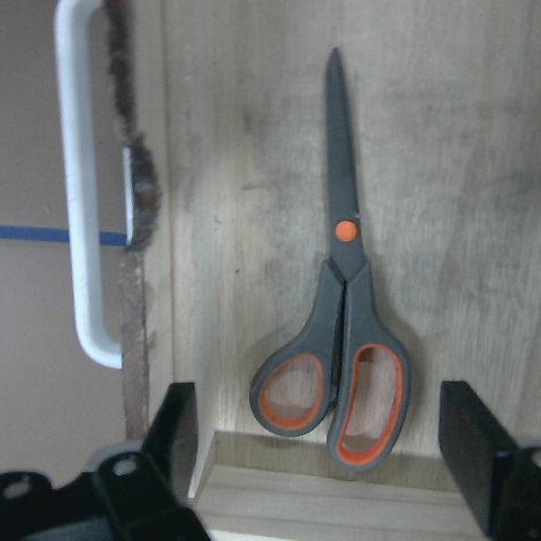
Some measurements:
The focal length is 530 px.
Left or right of the gripper: the scissors?
Answer: My answer: right.
Left/right offset of the handle near 293,386 with respect to the end effector?
Answer: My estimate is 0.8 cm to the left.
Tell me the distance from the viewpoint to the handle near 293,386.
Answer: Roughly 28.8 cm.
How far forward, along the gripper's axis, is the scissors from the tips of the jaws?
Answer: 10.6 cm in the pointing direction.
